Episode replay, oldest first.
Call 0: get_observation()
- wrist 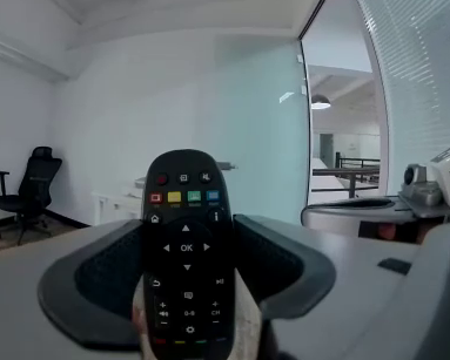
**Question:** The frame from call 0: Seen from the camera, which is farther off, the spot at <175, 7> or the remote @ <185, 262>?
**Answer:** the spot at <175, 7>

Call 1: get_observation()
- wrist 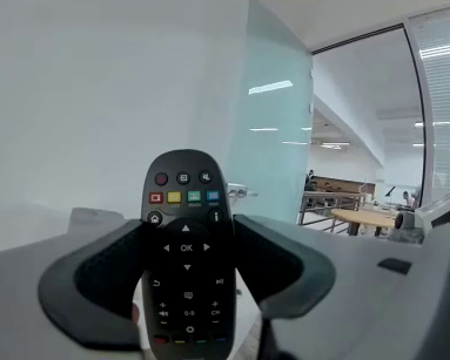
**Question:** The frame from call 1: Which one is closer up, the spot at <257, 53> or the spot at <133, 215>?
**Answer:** the spot at <133, 215>

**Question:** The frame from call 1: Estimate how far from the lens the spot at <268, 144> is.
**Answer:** 1.20 m

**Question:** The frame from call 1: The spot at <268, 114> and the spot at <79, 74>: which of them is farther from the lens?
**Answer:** the spot at <268, 114>

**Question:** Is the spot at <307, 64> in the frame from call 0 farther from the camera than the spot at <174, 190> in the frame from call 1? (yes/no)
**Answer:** yes

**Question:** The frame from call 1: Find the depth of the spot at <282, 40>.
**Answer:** 1.14 m

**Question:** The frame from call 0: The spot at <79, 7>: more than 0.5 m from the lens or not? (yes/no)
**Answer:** yes

